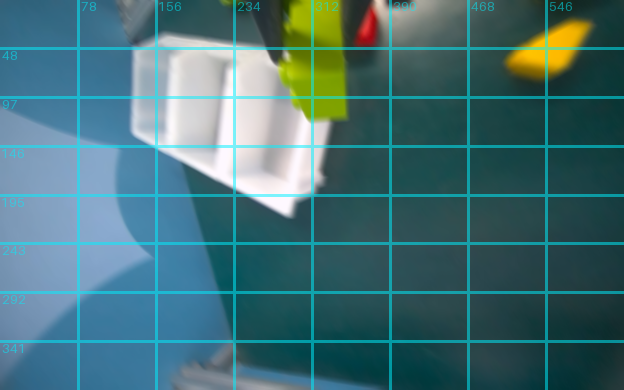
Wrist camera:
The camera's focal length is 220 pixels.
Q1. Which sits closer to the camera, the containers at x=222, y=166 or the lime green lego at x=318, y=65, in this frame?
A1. The lime green lego

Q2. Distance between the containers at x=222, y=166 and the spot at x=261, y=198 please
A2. 7.5cm

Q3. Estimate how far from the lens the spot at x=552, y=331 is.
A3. 21.9cm

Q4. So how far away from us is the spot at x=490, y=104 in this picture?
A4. 22.1cm

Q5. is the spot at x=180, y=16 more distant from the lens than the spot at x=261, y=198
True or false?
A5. True

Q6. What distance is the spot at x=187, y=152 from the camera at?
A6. 35.2cm

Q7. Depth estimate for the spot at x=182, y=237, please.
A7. 46.8cm

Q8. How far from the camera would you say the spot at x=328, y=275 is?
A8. 33.1cm

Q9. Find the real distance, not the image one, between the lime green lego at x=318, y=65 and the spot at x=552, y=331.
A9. 32.9cm

